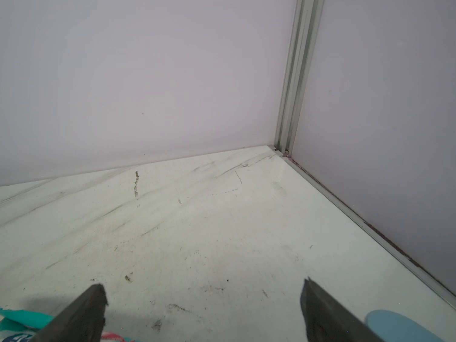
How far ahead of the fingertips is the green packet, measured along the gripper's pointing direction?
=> 0.030 meters.
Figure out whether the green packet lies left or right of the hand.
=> Left.
